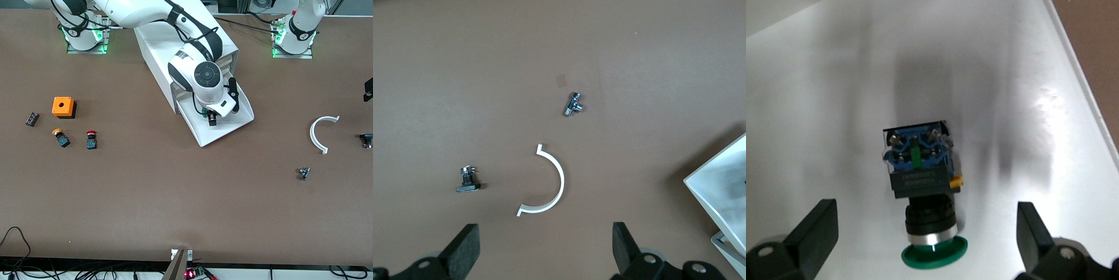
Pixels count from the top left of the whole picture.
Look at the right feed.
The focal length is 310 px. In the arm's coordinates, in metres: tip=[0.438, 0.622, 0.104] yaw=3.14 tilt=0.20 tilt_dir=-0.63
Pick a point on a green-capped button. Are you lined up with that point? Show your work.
Green-capped button: pixel (921, 172)
Where the gripper would land: (931, 207)
Error right in the image ≈ -0.006 m
Error up in the image ≈ 0.019 m
Image right, in the arm's axes = (cos(yaw), sin(yaw)) = (cos(3.14), sin(3.14)) = (-1.000, 0.002)
Image up, in the arm's axes = (-sin(yaw), cos(yaw)) = (-0.002, -1.000)
Move = error right · image right + error up · image up = -0.006 · (-1.000, 0.002) + 0.019 · (-0.002, -1.000) = (0.006, -0.019) m
New position = tip + move = (0.438, 0.622) + (0.006, -0.019) = (0.444, 0.603) m
Length of the move = √(0.006² + (-0.019)²) = 0.01992 m
Lined up (within 0.02 m)? 0.01992 < 0.02, so yes
